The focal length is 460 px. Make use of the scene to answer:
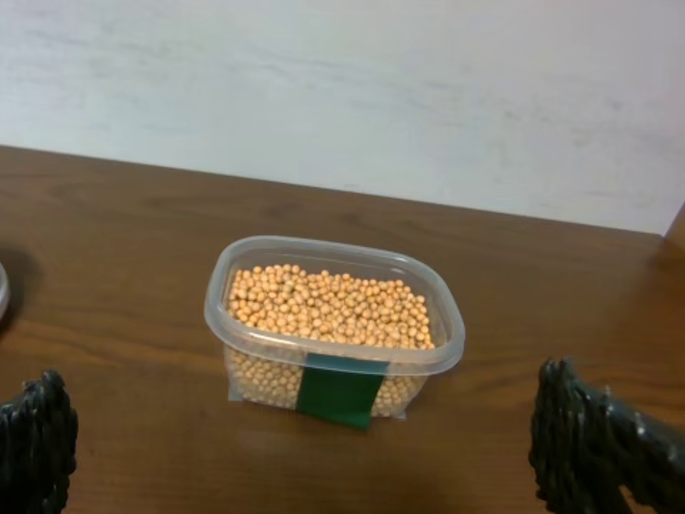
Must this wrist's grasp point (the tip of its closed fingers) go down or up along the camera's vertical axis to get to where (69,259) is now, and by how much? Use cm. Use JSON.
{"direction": "up", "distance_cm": 3.2}

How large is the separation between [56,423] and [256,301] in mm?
217

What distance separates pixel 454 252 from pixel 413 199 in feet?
0.428

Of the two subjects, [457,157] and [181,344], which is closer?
[181,344]

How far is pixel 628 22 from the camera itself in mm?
569

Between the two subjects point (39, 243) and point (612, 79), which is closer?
point (39, 243)

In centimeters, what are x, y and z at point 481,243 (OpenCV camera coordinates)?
(16.6, -1.7, 58.1)

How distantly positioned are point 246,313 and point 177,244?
7.30 inches

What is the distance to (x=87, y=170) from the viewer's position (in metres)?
0.550

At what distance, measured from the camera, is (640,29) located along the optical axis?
57.5cm

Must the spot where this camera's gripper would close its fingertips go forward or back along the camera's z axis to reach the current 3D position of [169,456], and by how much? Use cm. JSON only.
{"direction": "forward", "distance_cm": 16.0}

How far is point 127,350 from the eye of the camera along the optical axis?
1.030 ft

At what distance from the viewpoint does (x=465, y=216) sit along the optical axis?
64.4 centimetres

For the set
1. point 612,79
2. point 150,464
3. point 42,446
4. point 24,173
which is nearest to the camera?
point 42,446

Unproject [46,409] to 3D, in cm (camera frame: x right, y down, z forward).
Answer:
(-5.6, 2.9, 8.3)

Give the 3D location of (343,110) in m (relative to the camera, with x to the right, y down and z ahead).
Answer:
(0.000, -0.181, 0.576)

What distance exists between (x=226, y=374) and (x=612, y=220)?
62.5 cm

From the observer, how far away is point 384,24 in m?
0.532

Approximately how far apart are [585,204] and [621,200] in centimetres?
5.1

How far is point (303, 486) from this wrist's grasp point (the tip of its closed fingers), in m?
0.188

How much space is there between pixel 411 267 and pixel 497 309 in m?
0.155

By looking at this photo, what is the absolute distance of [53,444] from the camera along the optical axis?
3.31 inches

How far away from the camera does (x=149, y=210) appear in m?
0.490

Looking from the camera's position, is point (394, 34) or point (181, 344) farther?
point (394, 34)

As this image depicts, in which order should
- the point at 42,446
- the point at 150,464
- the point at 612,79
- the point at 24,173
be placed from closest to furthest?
1. the point at 42,446
2. the point at 150,464
3. the point at 24,173
4. the point at 612,79

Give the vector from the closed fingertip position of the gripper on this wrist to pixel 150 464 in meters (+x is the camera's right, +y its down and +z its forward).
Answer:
(-0.097, 0.082, 0.154)

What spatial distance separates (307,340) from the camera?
9.97 inches
